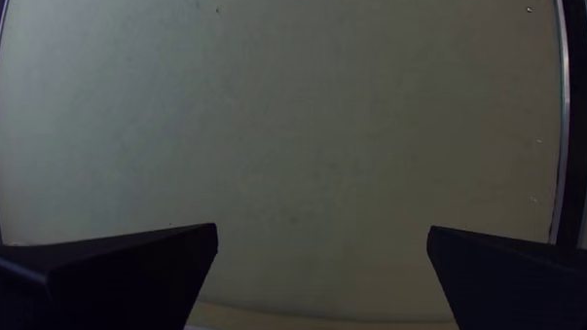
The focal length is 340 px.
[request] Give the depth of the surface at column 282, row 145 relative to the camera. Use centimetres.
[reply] Depth: 57.0 centimetres.
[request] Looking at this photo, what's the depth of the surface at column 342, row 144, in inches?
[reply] Somewhere near 21.7 inches.
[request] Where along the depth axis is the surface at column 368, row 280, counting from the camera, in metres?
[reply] The depth is 0.561 metres.
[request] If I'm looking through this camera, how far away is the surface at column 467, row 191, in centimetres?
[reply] Somewhere near 51.7 centimetres.
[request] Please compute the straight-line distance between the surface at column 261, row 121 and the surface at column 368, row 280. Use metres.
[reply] Somewhere around 0.339 metres.
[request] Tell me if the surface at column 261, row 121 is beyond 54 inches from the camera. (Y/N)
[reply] N
